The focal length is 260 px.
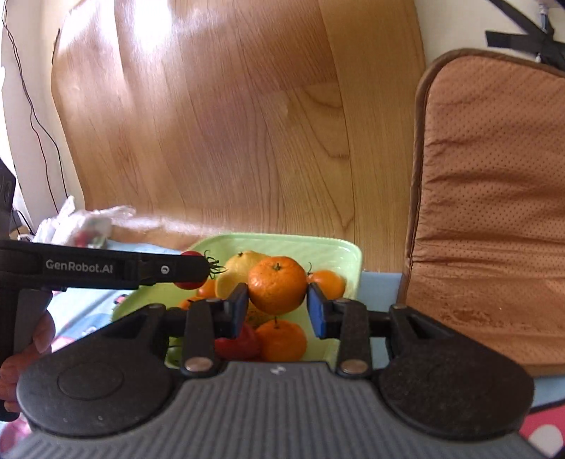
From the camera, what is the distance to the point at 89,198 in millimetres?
564

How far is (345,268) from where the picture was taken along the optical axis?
0.226 meters

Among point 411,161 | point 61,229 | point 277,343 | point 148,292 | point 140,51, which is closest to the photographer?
point 277,343

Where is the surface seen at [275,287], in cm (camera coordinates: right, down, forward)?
(0.0, 3.2, 13.7)

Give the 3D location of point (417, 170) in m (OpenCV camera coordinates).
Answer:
(0.142, -0.056, 0.232)

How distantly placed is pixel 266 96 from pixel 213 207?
0.613 feet

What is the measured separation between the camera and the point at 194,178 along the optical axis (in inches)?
14.51

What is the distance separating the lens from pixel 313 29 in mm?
195

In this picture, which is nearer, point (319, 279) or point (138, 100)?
point (319, 279)

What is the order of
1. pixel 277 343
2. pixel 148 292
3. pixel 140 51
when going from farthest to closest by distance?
pixel 140 51 → pixel 148 292 → pixel 277 343

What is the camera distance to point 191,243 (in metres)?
0.393

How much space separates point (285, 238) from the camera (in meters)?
0.261

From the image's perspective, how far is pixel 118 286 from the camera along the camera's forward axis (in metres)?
0.104

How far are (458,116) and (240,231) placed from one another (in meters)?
0.310

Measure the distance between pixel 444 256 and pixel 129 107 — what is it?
48.8cm

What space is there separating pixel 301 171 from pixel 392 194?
106 millimetres

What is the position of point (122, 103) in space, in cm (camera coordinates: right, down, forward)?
(-25.7, -20.7, 35.5)

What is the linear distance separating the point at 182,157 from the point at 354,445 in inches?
14.94

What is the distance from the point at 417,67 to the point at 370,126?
80 mm

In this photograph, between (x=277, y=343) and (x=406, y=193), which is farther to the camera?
(x=406, y=193)

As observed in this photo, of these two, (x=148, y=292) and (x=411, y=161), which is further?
(x=411, y=161)

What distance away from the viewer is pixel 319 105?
24.6 cm

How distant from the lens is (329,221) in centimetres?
31.4
